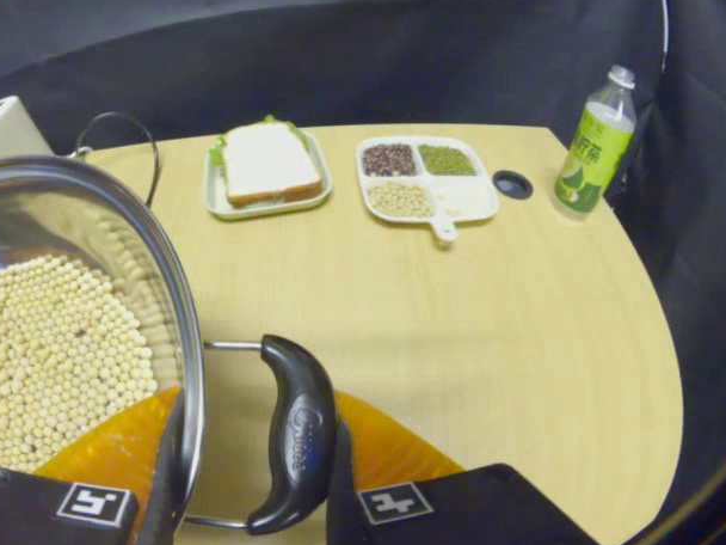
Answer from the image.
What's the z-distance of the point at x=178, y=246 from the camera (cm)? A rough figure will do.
~39 cm
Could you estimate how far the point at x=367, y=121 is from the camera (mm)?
~667 mm
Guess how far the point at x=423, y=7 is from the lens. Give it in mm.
~487 mm
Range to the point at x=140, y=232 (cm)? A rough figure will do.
~13 cm
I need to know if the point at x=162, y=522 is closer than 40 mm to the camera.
no
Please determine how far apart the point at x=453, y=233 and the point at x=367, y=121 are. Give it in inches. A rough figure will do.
~15 in
